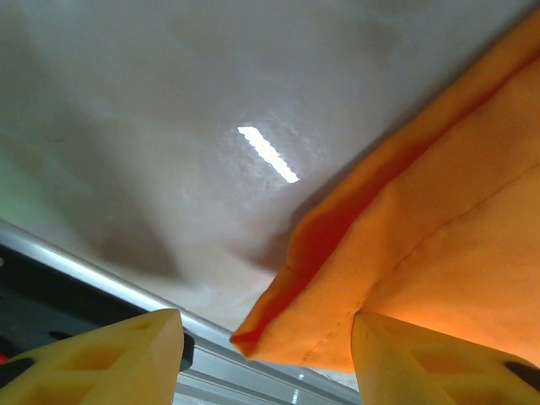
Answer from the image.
Tell me if the point at (x=364, y=282) is beyond 200 mm from the camera.
Answer: No
How far does the camera sit from the point at (x=427, y=289)?
Answer: 98 mm
The point at (x=183, y=298) is how far from the camera?
Answer: 104 mm
